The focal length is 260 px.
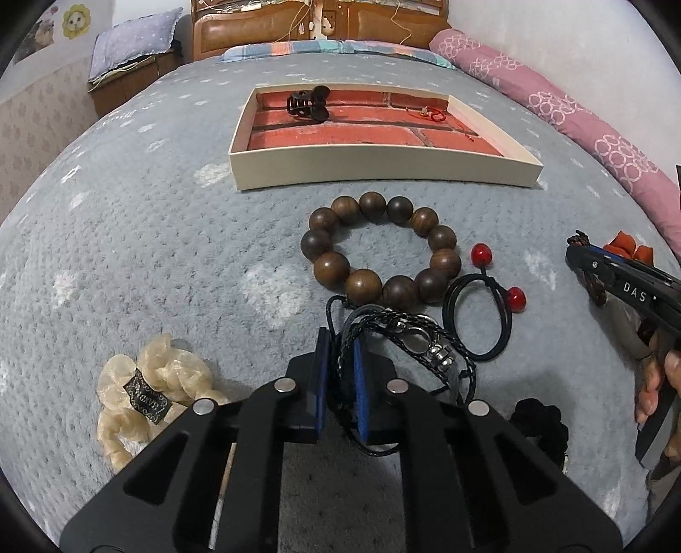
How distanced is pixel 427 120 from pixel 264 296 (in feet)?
1.15

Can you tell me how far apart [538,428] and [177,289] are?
0.690ft

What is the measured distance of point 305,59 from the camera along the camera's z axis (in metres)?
0.78

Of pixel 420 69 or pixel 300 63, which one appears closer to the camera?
pixel 300 63

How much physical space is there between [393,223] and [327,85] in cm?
29.2

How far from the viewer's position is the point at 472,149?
281 millimetres

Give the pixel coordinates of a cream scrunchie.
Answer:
(144, 396)

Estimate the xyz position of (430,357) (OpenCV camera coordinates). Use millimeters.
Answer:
(43, 41, 115)

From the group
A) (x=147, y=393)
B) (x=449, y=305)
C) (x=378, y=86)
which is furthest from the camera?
(x=378, y=86)

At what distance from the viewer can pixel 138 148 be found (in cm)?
26.5

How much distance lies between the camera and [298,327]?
0.13 meters

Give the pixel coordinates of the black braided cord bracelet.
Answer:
(408,340)

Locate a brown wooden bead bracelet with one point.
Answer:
[379, 246]

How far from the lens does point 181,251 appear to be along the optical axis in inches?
6.10

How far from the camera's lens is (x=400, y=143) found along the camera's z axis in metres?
0.26

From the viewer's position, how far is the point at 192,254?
0.15m

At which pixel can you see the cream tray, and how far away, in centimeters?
[382, 174], 20.9 centimeters

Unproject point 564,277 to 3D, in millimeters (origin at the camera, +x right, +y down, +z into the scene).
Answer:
(189, 6, 163)

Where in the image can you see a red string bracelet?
(429, 112)

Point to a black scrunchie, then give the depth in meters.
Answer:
(540, 426), 0.081 meters

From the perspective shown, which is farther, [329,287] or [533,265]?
[533,265]

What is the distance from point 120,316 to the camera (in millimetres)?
120

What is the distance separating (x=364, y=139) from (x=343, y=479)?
0.29 metres
